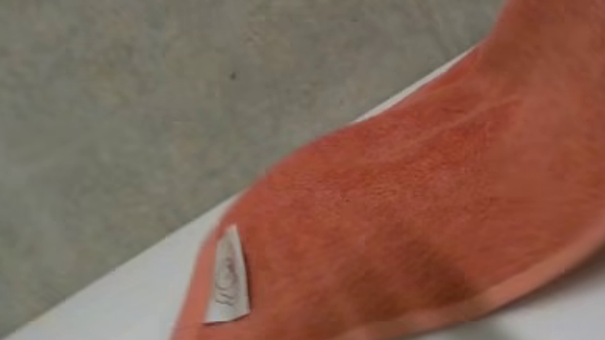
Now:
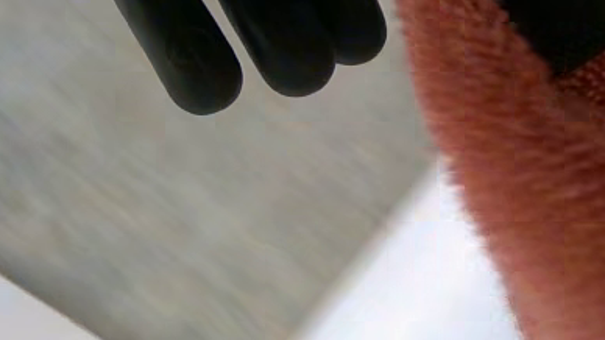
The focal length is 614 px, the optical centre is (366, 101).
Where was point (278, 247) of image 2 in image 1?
[56, 214]
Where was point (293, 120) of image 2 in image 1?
[113, 97]
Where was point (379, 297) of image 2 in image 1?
[128, 292]
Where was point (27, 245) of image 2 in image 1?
out of view
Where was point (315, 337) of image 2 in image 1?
[60, 315]
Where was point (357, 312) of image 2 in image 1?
[104, 301]
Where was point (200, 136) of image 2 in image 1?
[13, 81]
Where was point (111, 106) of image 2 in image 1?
out of view
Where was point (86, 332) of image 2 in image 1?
out of view
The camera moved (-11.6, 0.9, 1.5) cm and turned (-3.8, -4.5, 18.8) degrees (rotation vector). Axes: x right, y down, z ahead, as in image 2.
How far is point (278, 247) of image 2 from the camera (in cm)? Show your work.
In image 1: (56, 214)
Lens distortion: small
Without the rotation = (56, 214) rotated by (3.8, 4.5, -18.8) degrees = (161, 252)
Disparity in x = 161 - 278 = -117 px
Pixels from centre = 161 - 366 = -205 px
Depth = (focal length × move right - pixels from centre × move ahead) / disparity = (614 × (-11.6) - (-205) × 1.5) / (-117) = (-7122.4 - (-307.5)) / (-117) = -6814.9 / (-117) = 58.2 cm
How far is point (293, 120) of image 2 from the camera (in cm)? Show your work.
In image 1: (113, 97)
Lens distortion: small
Without the rotation = (113, 97) rotated by (3.8, 4.5, -18.8) degrees = (173, 129)
Disparity in x = 173 - 293 = -120 px
Pixels from centre = 173 - 366 = -193 px
Depth = (focal length × move right - pixels from centre × move ahead) / disparity = (614 × (-11.6) - (-193) × 1.5) / (-120) = (-7122.4 - (-289.5)) / (-120) = -6832.9 / (-120) = 56.9 cm
